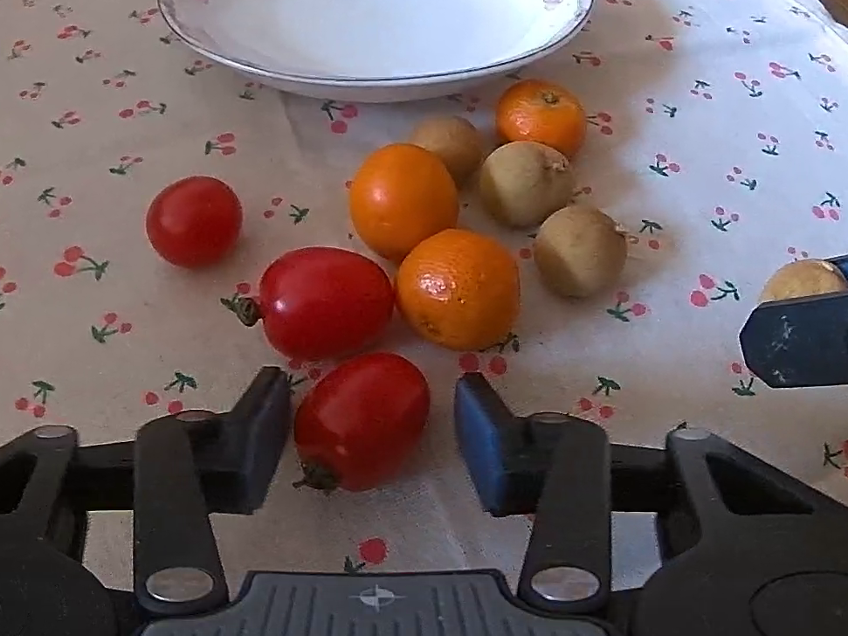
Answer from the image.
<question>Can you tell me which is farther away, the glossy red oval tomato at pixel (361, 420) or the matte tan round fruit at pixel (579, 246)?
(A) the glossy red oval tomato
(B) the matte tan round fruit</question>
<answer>B</answer>
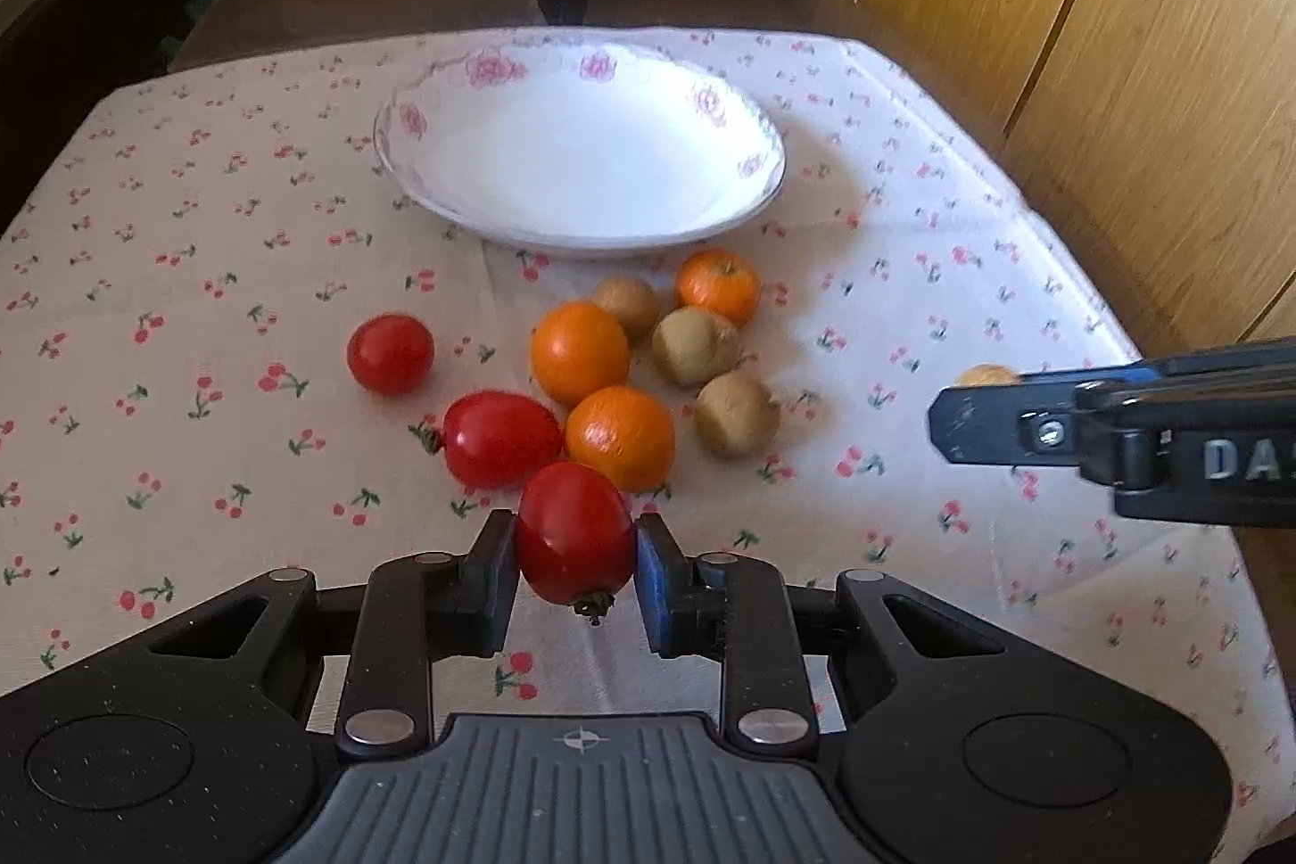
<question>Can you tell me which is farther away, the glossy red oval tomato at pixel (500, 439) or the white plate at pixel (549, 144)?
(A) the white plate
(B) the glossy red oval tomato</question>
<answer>A</answer>
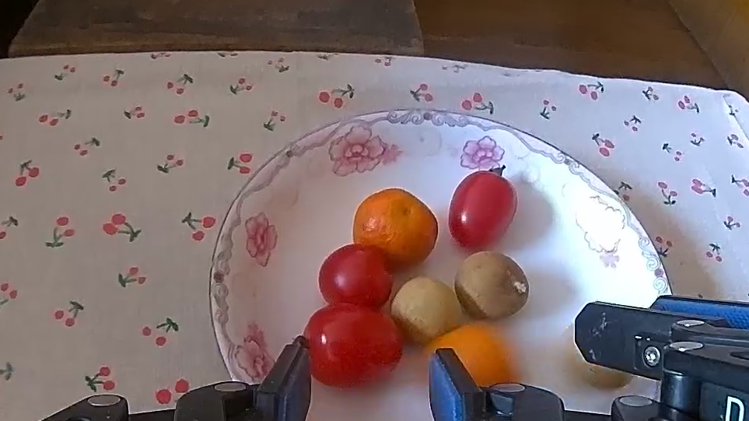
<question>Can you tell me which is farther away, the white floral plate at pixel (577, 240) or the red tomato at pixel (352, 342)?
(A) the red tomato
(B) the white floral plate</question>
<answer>B</answer>
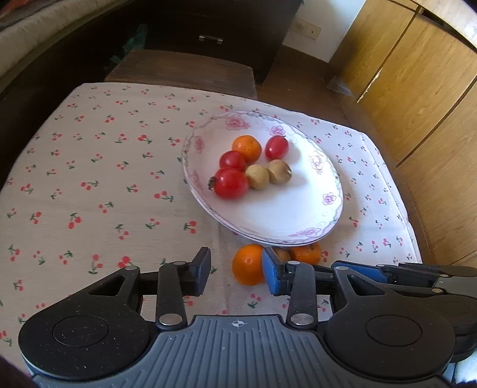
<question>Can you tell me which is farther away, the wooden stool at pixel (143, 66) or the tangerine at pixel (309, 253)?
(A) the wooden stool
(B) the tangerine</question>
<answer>A</answer>
